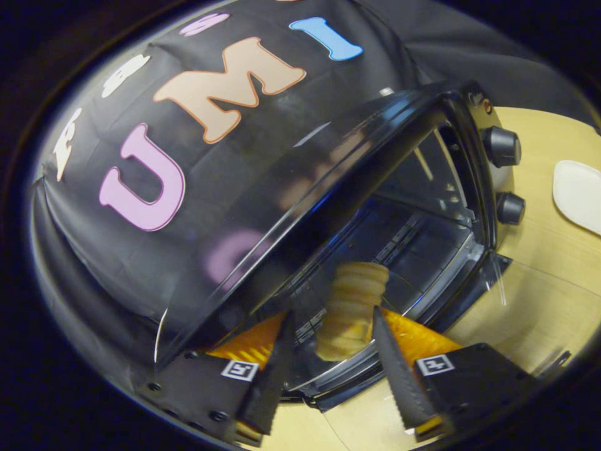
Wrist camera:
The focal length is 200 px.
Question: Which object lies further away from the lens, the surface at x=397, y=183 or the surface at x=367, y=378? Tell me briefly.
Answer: The surface at x=397, y=183 is deeper.

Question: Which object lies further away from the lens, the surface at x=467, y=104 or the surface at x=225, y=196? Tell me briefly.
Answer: The surface at x=225, y=196 is deeper.

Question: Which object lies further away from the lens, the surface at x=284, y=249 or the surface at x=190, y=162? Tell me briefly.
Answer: The surface at x=190, y=162 is deeper.

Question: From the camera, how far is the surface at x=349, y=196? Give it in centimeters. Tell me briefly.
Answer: About 7.1 cm from the camera.

